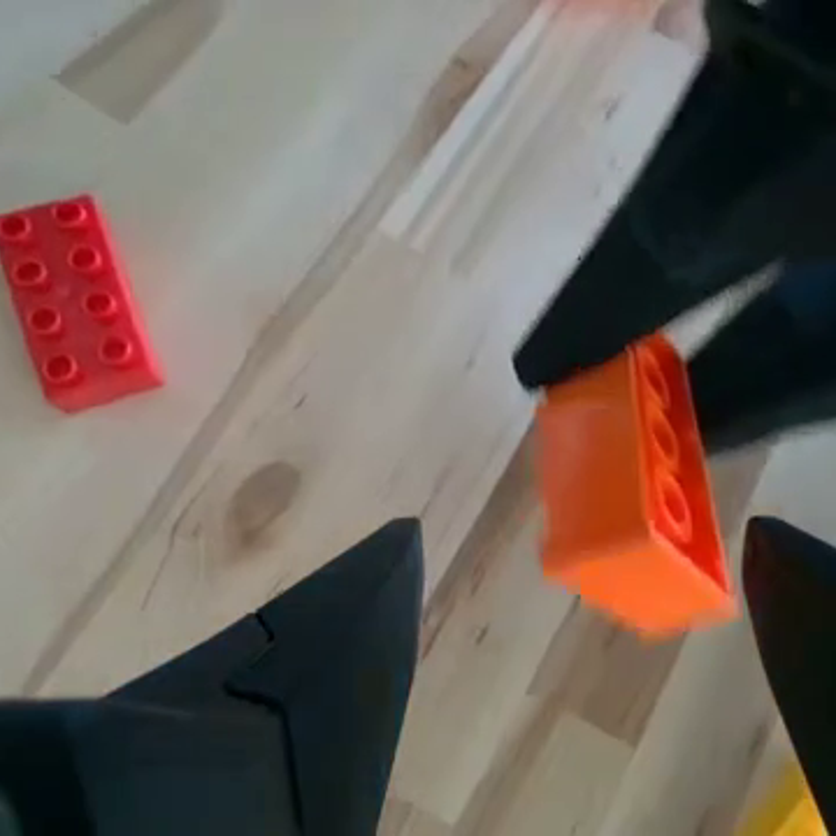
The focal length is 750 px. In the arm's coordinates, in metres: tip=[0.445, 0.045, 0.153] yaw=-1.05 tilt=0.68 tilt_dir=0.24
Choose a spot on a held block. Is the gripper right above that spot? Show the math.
Held block: pixel (635, 486)
Where the gripper would land: (450, 602)
Gap right in the image ≈ 0.017 m
Gap up in the image ≈ 0.016 m
Image right, in the arm's axes = (cos(yaw), sin(yaw)) = (cos(-1.05), sin(-1.05)) = (0.498, -0.867)
Image up, in the arm's axes = (-sin(yaw), cos(yaw)) = (0.867, 0.498)
Move = gap right × image right + gap up × image up = 0.017 × (0.498, -0.867) + 0.016 × (0.867, 0.498) = (0.022, -0.007) m
New position = tip + move = (0.445, 0.045) + (0.022, -0.007) = (0.467, 0.038) m
Distance to move = √(0.022² + (-0.007)²) = 0.023 m
Lined up (within 0.02 m)? 0.023 ≥ 0.02, so no
